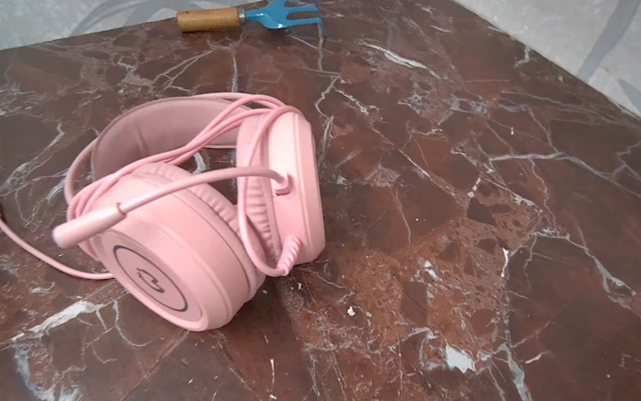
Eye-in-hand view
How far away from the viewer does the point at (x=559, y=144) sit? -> ~376 millimeters
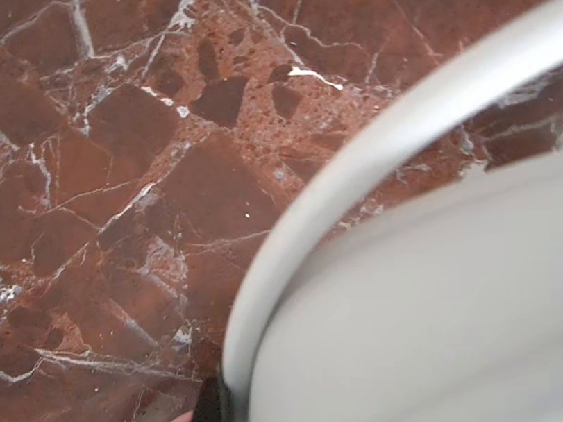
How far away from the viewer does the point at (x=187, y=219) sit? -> ~255 millimeters
